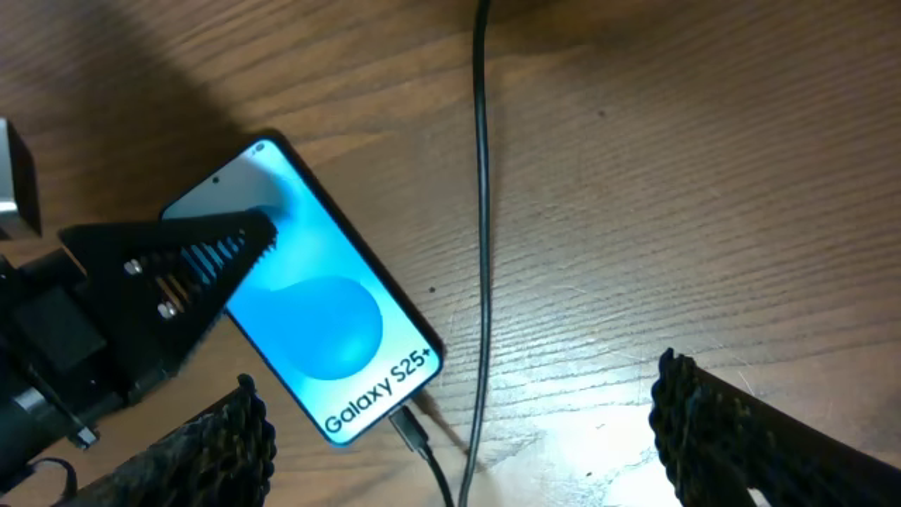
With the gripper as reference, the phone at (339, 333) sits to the left.
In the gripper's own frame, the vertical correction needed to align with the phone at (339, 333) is 75 mm down.
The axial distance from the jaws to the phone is 139 mm.
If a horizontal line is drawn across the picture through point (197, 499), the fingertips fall above it.
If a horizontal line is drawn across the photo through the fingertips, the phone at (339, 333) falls above it.
